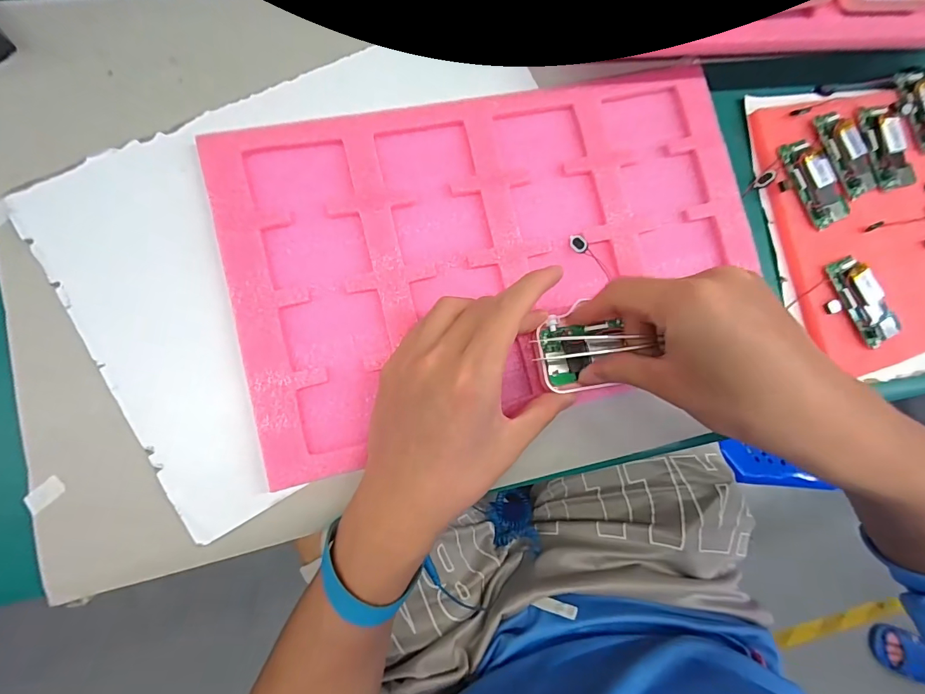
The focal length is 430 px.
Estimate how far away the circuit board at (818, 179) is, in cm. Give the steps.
Opposite edges: (795, 141), (832, 223)
True size ≈ 7.1 cm
Apparent size = √((832 − 795)² + (223 − 141)²) = 90 px
Distance from the camera = focal length × true size / apparent size = 430 × 7.1 / 90 = 33.9 cm
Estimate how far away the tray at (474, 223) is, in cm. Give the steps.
Opposite edges: (236, 312), (744, 205)
True size ≈ 36.1 cm
Apparent size = √((744 − 236)² + (312 − 205)²) = 519 px
Distance from the camera = focal length × true size / apparent size = 430 × 36.1 / 519 = 29.9 cm
